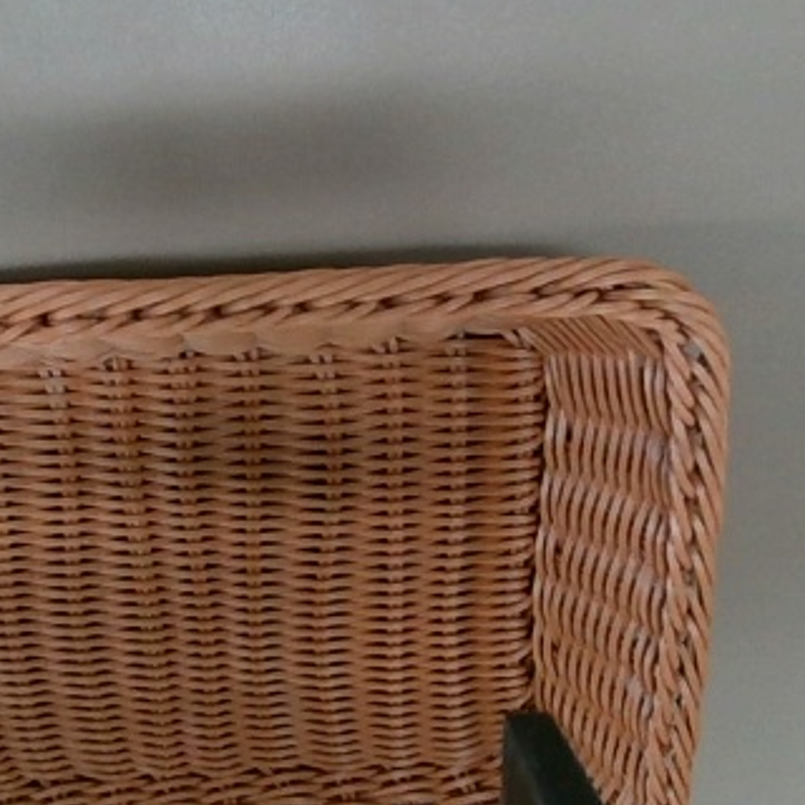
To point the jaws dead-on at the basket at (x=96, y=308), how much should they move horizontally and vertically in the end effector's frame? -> 3.6 cm to the left, 6.9 cm up.
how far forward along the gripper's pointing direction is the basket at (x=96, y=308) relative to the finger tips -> ~8.7 cm.
